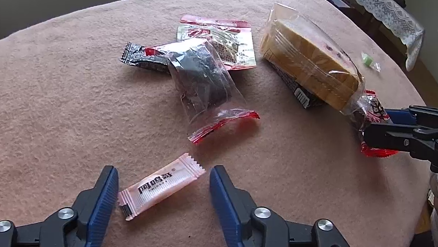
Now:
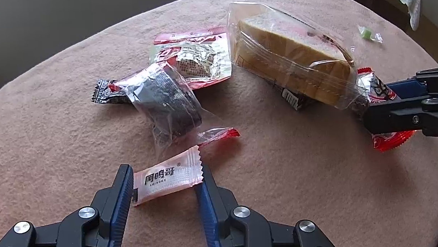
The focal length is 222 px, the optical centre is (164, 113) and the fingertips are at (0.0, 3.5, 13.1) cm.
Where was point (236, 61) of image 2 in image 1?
[264, 53]
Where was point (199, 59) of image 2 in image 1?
[227, 45]
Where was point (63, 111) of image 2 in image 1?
[83, 67]
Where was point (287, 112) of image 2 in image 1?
[297, 108]
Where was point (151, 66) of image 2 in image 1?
[190, 40]
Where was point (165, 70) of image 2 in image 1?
[206, 45]
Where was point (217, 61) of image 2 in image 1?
[241, 51]
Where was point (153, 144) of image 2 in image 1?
[182, 112]
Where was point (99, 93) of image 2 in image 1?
[128, 55]
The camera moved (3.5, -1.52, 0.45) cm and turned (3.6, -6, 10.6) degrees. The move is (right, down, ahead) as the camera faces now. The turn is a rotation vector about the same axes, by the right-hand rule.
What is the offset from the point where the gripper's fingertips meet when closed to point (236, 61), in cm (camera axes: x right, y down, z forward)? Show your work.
In image 1: (264, 53)
Lens distortion: too large to triangulate
Depth ≈ 14.8 cm
Right of the camera ≈ 5.1 cm
Down from the camera ≈ -3.7 cm
From the fingertips = (right, down, depth) - fingertips = (5.1, -3.7, 14.8) - (0.0, 3.5, 13.1) = (5.1, -7.2, 1.7) cm
Between the fingers? no
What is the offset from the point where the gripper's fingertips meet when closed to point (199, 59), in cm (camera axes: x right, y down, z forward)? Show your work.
In image 1: (227, 45)
Lens distortion: small
Corrected for the turn = (227, 45) rotated by (-3.6, 6, -10.6) degrees = (239, 45)
Parallax in x = 239 - 199 = 40 px
Pixels from centre = 239 - 164 = 75 px
Depth = (focal length × move right - pixels from centre × move ahead) / parallax = (222 × 3.5 - 75 × 0.45) / 40 = (777 - 33.75) / 40 = 743.25 / 40 = 18.6 cm
Right of the camera ≈ 3.0 cm
Down from the camera ≈ -4.7 cm
From the fingertips = (right, down, depth) - fingertips = (3.0, -4.7, 18.6) - (0.0, 3.5, 13.1) = (3.0, -8.2, 5.5) cm
Between the fingers? no
